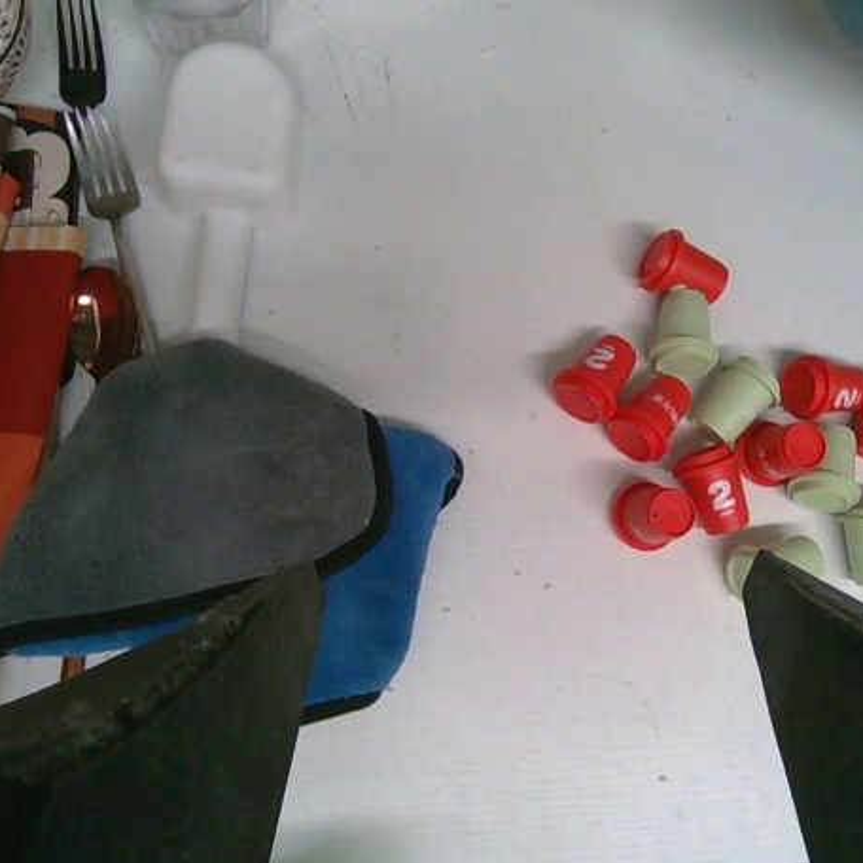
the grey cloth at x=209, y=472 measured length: 161 millimeters.
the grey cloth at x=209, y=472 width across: 109 millimeters.
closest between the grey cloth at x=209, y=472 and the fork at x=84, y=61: The grey cloth.
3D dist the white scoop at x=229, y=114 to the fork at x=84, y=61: 105 millimeters.
